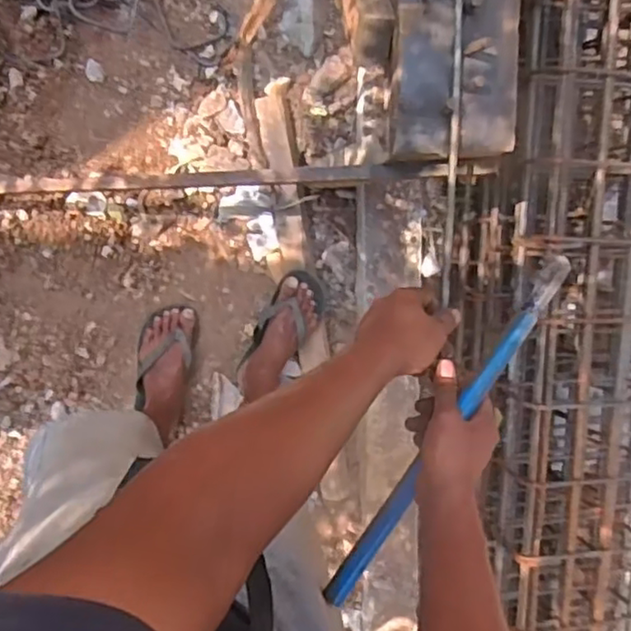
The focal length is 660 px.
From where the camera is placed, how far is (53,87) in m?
1.221

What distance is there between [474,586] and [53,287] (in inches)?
40.19

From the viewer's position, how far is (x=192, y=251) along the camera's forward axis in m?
1.349

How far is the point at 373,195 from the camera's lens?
135.0 cm

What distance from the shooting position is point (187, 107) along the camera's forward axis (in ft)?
4.171

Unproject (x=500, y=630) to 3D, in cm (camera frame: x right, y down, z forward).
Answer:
(13.5, 23.0, 48.1)

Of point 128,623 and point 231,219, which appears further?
point 231,219

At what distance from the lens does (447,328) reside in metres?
0.613

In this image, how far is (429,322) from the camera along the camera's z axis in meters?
0.594

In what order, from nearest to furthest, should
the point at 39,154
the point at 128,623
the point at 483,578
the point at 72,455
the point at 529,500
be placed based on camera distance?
the point at 128,623, the point at 483,578, the point at 72,455, the point at 529,500, the point at 39,154

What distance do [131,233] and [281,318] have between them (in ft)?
1.108

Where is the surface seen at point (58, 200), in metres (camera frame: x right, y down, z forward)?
(-0.477, -0.213, 1.223)

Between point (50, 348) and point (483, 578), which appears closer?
point (483, 578)

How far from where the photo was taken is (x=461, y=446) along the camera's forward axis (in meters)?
0.598

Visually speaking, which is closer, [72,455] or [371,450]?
[72,455]

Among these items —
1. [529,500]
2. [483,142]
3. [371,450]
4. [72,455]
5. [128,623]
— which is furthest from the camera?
[371,450]

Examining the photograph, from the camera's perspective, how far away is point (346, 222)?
4.576 feet

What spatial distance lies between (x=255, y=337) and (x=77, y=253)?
0.384 meters

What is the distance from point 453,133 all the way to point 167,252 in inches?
32.53

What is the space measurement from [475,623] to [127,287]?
1.022 meters

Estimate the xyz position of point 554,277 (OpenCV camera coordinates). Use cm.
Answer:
(23.4, -3.7, 64.5)

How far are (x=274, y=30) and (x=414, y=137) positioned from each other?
746mm

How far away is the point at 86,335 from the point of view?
4.225 ft
